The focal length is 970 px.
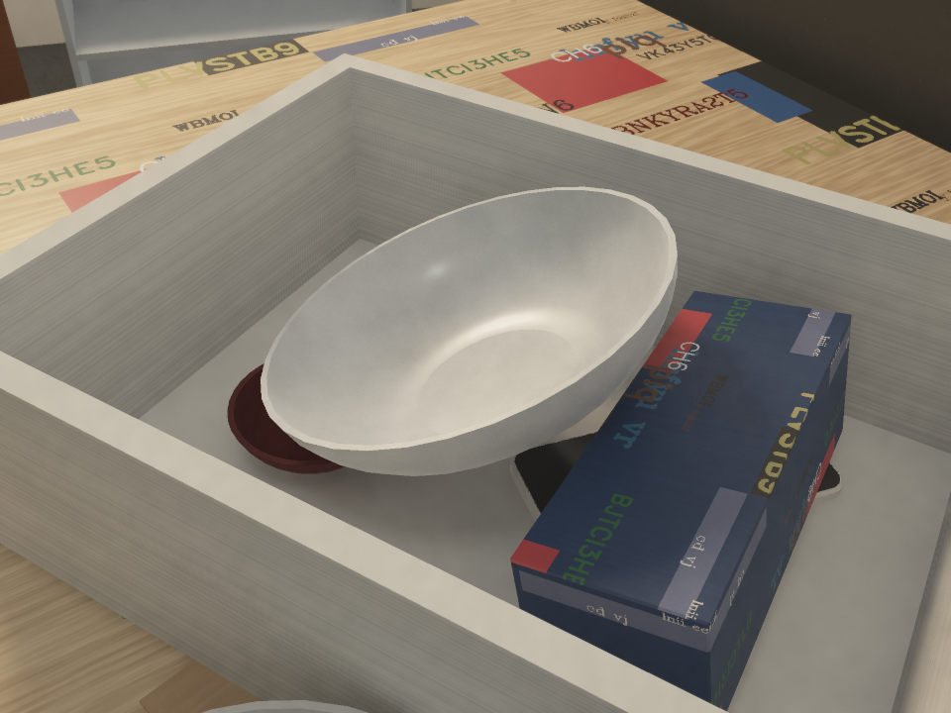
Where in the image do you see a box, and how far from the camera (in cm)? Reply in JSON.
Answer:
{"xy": [693, 492], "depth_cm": 37.0}

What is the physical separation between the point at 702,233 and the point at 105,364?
0.303 m

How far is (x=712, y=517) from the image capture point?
1.175 feet

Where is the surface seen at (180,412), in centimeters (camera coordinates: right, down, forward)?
(-15.3, 2.9, 50.6)

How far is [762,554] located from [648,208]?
16.0 cm

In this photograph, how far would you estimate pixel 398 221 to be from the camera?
0.606m

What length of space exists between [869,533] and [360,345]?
0.262m

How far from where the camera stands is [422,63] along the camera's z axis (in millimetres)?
850

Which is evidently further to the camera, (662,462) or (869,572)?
(869,572)

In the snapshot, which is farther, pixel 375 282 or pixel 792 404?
pixel 375 282

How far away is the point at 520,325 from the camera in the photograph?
0.487m

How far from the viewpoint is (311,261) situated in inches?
23.31

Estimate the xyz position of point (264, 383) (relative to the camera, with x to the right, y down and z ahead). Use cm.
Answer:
(-9.4, 1.2, 43.4)

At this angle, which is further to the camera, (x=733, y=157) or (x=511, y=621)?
(x=733, y=157)

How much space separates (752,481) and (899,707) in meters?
0.103

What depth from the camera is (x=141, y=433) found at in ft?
1.087

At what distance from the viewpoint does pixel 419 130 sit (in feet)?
1.825

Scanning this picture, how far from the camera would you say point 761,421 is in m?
0.397
